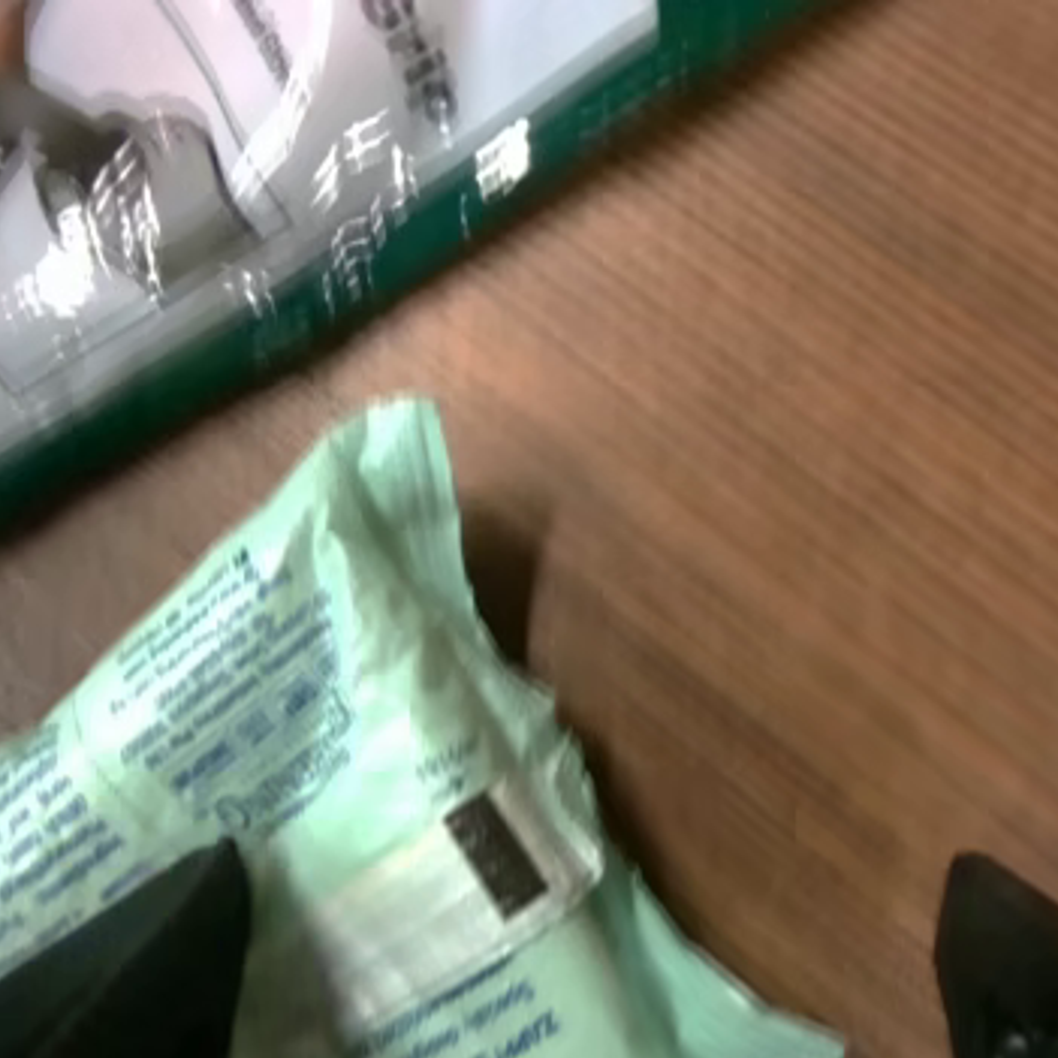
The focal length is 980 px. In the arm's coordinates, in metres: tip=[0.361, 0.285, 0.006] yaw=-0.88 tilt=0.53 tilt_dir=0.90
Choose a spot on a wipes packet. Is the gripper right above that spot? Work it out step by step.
Wipes packet: at (305, 718)
Where the gripper would land: (591, 898)
Offset right in the image ≈ -0.027 m
Offset up in the image ≈ 0.017 m
Image right, in the arm's axes = (cos(yaw), sin(yaw)) = (cos(-0.88), sin(-0.88)) = (0.637, -0.771)
Image up, in the arm's axes = (-sin(yaw), cos(yaw)) = (0.771, 0.637)
Move = offset right * image right + offset up * image up = -0.027 * (0.637, -0.771) + 0.017 * (0.771, 0.637) = (-0.004, 0.032) m
Goal = tip + move = (0.361, 0.285) + (-0.004, 0.032) = (0.357, 0.317) m
Length of the move = sqrt((-0.004)^2 + 0.032^2) = 0.032 m
Lined up (within 0.02 m)? 0.032 >= 0.02, so no
